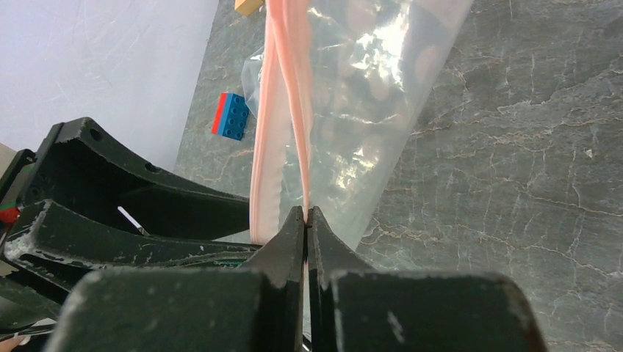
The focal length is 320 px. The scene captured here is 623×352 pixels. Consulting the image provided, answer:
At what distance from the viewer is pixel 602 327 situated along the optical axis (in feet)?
0.555

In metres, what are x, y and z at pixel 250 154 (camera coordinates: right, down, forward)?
(-0.083, -0.032, 0.450)

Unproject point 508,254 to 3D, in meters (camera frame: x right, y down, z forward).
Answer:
(0.129, 0.051, 0.205)

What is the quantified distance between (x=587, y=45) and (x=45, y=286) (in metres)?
0.314

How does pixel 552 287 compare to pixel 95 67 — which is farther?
pixel 95 67

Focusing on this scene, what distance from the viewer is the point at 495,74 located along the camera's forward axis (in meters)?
0.230

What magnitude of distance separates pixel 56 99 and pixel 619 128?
75.5 cm

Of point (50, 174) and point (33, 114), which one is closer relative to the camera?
point (50, 174)

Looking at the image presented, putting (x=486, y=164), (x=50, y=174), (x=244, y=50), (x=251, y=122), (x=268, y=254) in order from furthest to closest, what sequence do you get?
1. (x=244, y=50)
2. (x=251, y=122)
3. (x=486, y=164)
4. (x=50, y=174)
5. (x=268, y=254)

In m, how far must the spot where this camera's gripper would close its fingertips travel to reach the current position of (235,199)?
0.066

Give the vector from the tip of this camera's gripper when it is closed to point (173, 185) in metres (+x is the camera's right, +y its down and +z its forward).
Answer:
(-0.077, -0.012, 0.031)

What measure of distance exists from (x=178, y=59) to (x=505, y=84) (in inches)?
25.83

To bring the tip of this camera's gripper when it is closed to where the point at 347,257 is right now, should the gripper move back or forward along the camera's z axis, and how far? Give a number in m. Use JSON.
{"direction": "back", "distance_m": 0.063}

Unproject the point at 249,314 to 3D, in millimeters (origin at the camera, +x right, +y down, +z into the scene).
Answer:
(-6, 14, 32)

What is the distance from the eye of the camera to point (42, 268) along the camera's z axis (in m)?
0.117

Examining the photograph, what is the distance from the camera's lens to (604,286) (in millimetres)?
171

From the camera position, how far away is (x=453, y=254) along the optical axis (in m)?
0.230

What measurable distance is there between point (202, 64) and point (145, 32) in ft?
0.431

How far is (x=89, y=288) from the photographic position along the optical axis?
1.31 inches

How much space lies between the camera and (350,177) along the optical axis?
1.009 ft

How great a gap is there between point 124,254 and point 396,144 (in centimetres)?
22.2

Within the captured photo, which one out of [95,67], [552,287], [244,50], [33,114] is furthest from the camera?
[95,67]

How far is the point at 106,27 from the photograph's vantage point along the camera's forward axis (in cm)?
59.3

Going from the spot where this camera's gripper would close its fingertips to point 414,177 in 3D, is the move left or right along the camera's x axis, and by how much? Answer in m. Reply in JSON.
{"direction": "right", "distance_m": 0.088}

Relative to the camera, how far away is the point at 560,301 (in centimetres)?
18.3

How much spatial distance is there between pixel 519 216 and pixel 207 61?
1.947 ft

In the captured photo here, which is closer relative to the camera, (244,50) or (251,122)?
(251,122)
